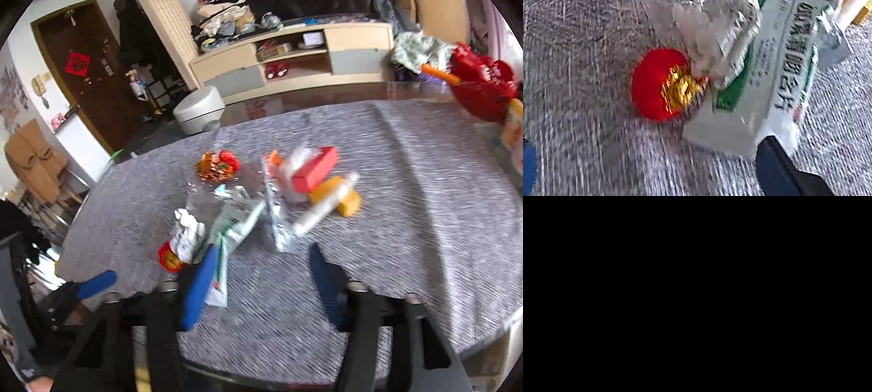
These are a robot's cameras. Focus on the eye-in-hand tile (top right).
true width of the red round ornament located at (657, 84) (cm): 3
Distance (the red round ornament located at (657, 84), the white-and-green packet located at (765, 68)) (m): 0.06
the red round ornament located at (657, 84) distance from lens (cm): 16
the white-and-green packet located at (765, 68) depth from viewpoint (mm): 173
